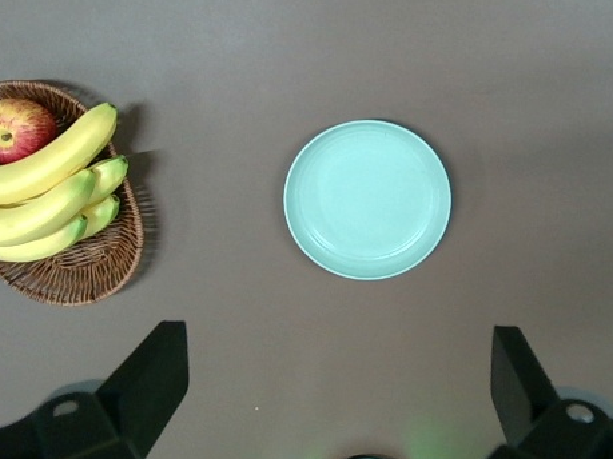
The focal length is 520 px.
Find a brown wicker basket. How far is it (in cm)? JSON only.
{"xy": [75, 276], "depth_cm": 64.6}
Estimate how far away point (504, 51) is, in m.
0.604
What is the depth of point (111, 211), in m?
0.598
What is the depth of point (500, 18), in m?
0.596
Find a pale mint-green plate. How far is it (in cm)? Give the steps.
Position in the image: (366, 199)
Endpoints: (283, 200), (452, 200)
Size in the image = 452 - 283 = 169 px
Actual size: about 20.2 cm
Distance = focal length * actual size / size in the image = 520 * 20.2 / 169 = 62.2 cm
